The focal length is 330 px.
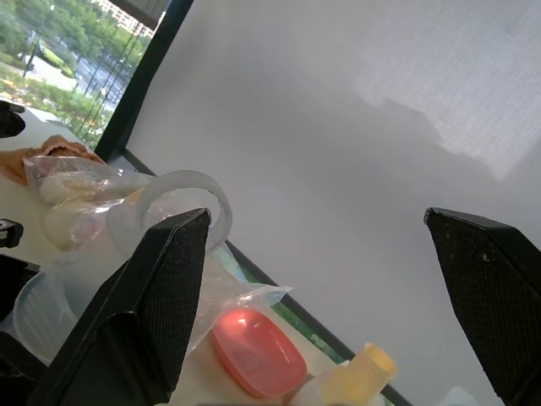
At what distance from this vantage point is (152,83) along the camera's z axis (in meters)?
0.837

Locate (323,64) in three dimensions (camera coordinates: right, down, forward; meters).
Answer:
(0.115, -0.276, 0.669)

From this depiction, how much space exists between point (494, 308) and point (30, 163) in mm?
563

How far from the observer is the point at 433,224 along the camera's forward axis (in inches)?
3.89

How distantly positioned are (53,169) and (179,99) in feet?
1.325

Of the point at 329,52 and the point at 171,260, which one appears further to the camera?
the point at 329,52

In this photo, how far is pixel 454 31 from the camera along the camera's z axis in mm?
562

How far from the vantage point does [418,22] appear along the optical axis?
58.5 cm

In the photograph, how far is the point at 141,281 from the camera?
0.209 ft

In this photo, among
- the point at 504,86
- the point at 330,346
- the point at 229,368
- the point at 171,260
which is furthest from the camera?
the point at 330,346

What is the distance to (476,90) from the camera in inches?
21.94

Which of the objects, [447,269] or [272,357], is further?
[272,357]

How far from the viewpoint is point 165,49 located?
81.3 cm

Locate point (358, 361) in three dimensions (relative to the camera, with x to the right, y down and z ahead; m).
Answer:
(0.114, 0.196, 0.410)

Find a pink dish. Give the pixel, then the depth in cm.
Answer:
(258, 351), 45.4 cm

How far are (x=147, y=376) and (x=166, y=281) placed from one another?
0.019 meters

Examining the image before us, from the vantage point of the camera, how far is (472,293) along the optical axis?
0.080 m

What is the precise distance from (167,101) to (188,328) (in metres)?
0.829
